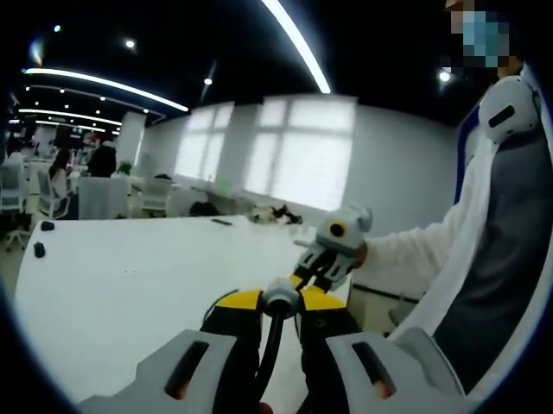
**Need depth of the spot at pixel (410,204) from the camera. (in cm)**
Depth: 191.5 cm.

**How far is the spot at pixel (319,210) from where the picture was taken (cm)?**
About 248.8 cm from the camera.

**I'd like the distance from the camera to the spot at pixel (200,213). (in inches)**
The spot at pixel (200,213) sits about 61.8 in away.

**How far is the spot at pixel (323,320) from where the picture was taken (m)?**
Looks like 0.069 m.

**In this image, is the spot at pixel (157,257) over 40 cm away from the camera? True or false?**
True

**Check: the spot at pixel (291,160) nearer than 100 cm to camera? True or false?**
False

